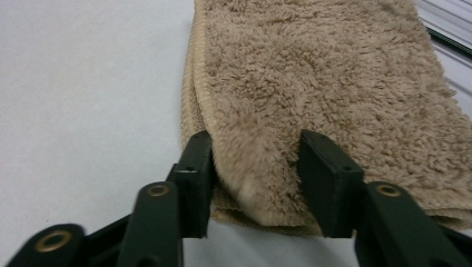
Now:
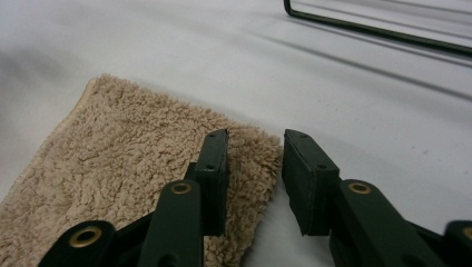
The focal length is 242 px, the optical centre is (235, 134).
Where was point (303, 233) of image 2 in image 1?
on the gripper
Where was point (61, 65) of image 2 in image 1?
out of view
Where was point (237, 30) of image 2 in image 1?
out of view
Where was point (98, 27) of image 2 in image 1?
out of view
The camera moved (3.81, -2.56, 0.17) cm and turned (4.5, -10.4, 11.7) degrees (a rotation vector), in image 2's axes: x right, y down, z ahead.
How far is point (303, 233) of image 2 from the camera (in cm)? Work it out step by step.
Match in image 1: it moves with the camera, so can't triangulate
Depth by eye ≈ 7.6 cm
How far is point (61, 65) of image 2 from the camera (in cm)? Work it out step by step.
Match in image 1: out of view, so can't triangulate
Depth by eye ≈ 20.1 cm
